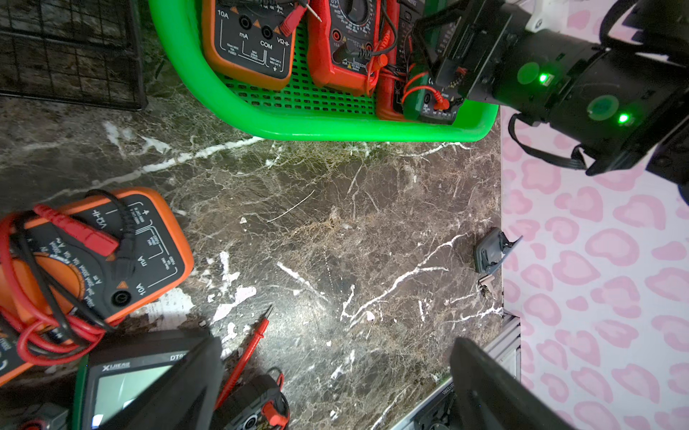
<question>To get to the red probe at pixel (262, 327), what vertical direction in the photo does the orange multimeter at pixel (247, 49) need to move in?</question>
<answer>Down</answer>
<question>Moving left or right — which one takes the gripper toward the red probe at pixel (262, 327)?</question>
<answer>Left</answer>
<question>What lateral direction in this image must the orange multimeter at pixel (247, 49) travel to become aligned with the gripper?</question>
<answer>Right</answer>
